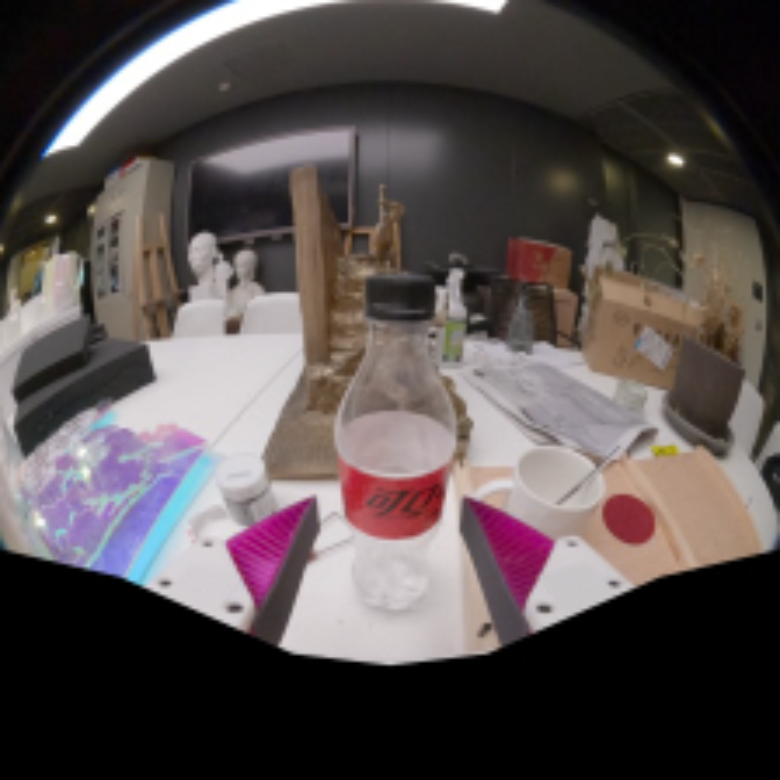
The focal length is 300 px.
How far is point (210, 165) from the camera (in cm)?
163.4
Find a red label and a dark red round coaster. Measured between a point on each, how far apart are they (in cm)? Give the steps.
Red label: at (384, 506), depth: about 13.5 cm
Dark red round coaster: at (628, 517), depth: about 25.9 cm
Difference across the image: about 31.3 cm
Depth difference = 25.9 - 13.5 = 12.4 cm
Distance = sqrt(difference across the image^2 + depth difference^2) = sqrt(31.3^2 + 12.4^2) = 33.7 cm
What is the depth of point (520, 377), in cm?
63.2
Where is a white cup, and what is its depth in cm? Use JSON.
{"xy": [541, 478], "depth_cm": 27.4}
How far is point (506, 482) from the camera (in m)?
0.237
